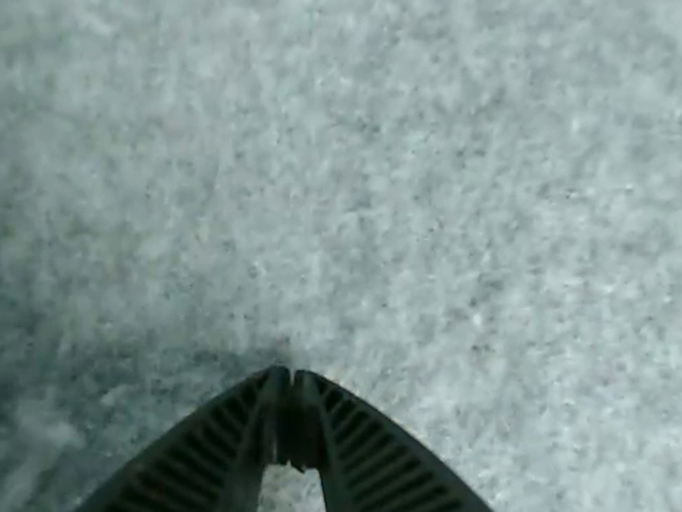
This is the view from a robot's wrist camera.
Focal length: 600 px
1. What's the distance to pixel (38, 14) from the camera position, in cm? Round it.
about 13 centimetres
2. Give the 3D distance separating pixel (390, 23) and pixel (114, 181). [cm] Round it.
about 7 centimetres
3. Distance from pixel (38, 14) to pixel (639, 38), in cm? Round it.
about 13 centimetres
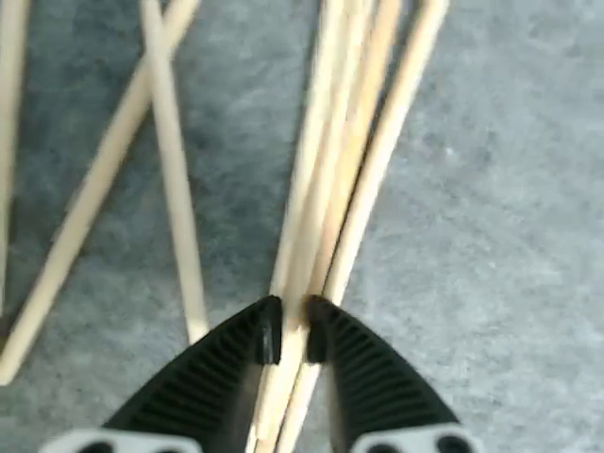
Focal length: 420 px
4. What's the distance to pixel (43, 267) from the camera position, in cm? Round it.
about 12 centimetres
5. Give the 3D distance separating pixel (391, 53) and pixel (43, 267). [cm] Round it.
about 11 centimetres
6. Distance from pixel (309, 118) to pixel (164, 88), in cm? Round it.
about 4 centimetres
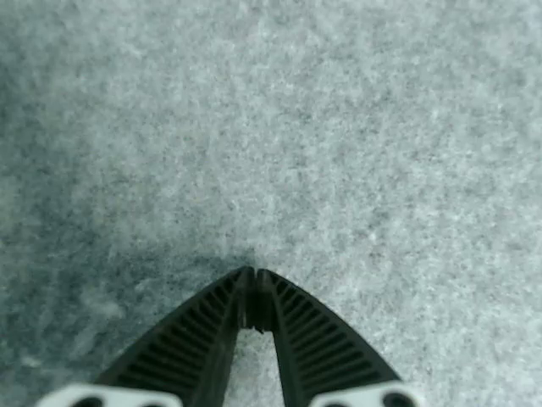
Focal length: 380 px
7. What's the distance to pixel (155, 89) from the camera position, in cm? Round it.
about 13 centimetres
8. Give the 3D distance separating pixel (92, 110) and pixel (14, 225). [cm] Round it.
about 4 centimetres
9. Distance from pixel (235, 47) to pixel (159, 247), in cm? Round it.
about 7 centimetres
